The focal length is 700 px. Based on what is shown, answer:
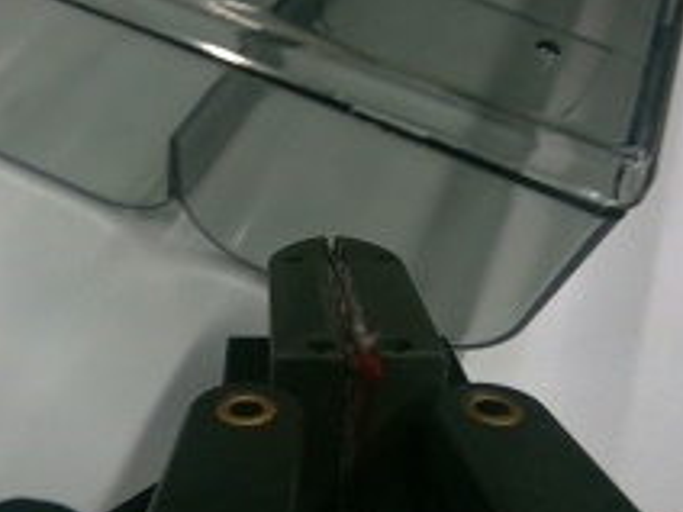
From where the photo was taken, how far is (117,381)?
4.36 inches

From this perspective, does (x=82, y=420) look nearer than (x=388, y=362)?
No

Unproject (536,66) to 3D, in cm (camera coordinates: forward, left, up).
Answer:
(17.1, -4.5, 4.4)

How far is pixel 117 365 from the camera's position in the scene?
0.369ft

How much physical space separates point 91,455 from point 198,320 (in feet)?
0.10

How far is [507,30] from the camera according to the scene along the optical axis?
0.585ft

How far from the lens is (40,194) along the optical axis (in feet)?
0.42

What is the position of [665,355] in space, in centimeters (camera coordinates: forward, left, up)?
(13.4, -5.8, -1.8)

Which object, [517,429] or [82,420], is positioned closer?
[517,429]

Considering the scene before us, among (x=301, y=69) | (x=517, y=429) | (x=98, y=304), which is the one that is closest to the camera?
(x=517, y=429)

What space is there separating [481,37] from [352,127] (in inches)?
3.81

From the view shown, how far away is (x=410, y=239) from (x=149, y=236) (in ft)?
0.17

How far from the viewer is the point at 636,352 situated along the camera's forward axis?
5.25 inches

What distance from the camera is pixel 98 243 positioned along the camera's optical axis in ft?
0.41

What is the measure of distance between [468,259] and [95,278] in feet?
0.21

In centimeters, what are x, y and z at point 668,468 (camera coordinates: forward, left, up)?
(12.1, -5.4, -3.5)

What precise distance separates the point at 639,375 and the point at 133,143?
0.10 metres

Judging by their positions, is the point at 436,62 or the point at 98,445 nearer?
the point at 98,445

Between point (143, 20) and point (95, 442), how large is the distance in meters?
0.06

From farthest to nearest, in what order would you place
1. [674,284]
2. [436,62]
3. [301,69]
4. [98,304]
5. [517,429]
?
[436,62] → [674,284] → [98,304] → [301,69] → [517,429]

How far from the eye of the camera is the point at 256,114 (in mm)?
96

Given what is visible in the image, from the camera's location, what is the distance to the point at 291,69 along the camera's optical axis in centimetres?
8.9

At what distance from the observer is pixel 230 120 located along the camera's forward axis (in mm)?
99
